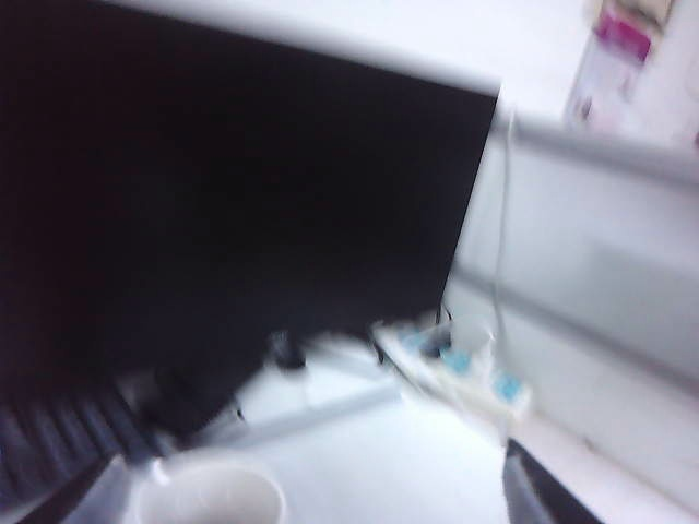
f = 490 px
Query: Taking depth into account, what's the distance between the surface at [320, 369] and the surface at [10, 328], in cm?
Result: Approx. 36.9 centimetres
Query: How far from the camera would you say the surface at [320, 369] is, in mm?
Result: Approx. 656 millimetres
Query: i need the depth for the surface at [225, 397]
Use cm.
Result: Approx. 52.7 centimetres
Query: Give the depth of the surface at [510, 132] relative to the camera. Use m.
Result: Approx. 0.816 metres
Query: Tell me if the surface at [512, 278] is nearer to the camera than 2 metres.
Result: Yes
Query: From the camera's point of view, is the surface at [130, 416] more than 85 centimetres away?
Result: No
